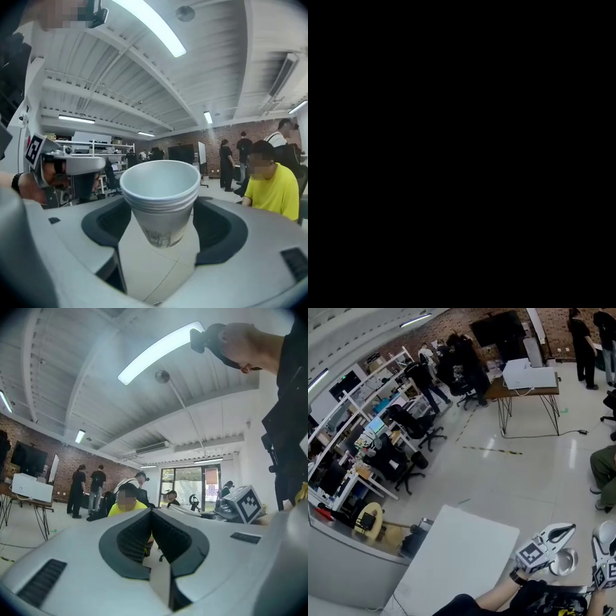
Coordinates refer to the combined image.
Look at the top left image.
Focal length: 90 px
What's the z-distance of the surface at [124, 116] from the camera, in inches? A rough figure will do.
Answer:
134 inches
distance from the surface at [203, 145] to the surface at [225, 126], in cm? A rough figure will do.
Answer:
144 centimetres
